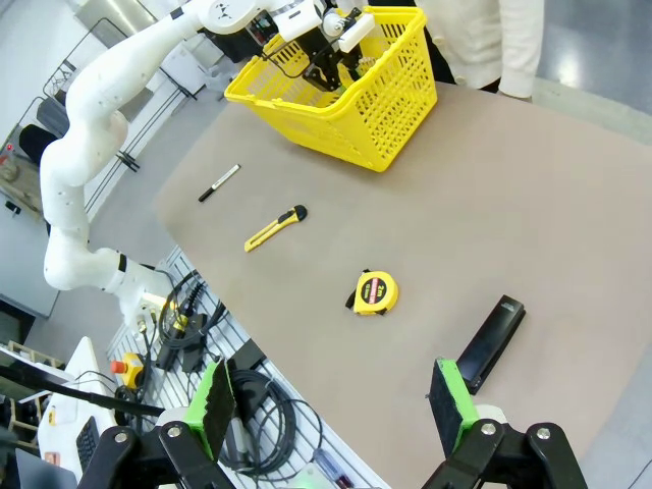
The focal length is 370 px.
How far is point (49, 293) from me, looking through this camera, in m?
around 3.743 metres
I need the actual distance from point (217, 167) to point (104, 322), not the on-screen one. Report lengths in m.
around 2.651 metres
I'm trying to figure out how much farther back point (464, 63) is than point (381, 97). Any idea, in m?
around 0.175 metres
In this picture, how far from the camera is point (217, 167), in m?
around 0.929 metres
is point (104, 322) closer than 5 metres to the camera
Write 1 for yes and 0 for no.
1
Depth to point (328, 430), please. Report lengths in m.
around 0.609 metres
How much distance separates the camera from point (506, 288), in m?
around 0.428 metres
